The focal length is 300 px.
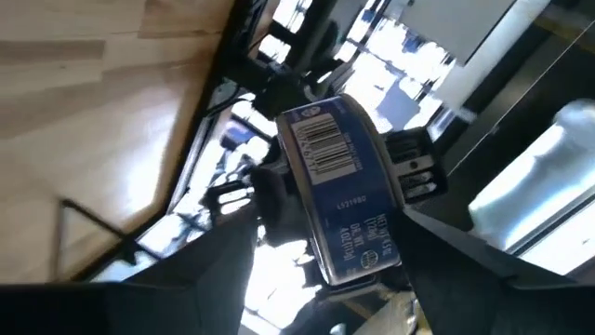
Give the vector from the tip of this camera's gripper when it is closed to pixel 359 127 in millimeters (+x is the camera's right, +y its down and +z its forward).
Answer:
(10, -34, 2)

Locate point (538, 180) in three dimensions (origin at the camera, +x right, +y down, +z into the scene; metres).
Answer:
(2.026, 0.105, 2.566)

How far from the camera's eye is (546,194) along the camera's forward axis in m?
2.517

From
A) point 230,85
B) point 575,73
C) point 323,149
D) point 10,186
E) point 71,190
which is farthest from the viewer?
point 575,73

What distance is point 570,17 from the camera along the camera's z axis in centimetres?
276.0

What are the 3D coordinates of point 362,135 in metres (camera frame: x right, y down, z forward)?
(0.022, -0.012, 0.110)

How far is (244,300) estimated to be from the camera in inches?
3.43

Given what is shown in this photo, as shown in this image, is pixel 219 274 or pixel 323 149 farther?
pixel 323 149

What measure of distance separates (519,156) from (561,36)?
1.173 m

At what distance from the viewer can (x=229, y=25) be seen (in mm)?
466

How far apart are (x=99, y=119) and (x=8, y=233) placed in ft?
0.477

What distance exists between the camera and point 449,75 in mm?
3095

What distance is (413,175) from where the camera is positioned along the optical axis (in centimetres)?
21.4

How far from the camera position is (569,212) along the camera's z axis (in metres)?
2.449

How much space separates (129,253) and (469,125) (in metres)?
3.515

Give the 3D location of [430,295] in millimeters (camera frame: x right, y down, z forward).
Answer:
(35, 35, 83)

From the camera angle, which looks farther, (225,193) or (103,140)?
(103,140)

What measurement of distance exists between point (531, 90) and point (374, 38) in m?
1.682

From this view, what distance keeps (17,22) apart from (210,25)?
0.823ft

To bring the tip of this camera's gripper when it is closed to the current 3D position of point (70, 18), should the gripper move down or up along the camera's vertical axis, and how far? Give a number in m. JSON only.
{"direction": "up", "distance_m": 0.137}

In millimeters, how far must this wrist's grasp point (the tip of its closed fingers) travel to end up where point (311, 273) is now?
145

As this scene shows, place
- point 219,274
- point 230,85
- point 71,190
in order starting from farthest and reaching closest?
point 230,85 → point 71,190 → point 219,274

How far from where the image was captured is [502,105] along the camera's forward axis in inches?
123.18

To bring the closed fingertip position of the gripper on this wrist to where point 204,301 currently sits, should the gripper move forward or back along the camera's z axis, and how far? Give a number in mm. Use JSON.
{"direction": "back", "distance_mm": 48}

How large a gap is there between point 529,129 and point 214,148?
356.0cm

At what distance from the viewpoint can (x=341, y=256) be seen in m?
0.107

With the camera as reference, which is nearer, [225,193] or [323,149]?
[323,149]
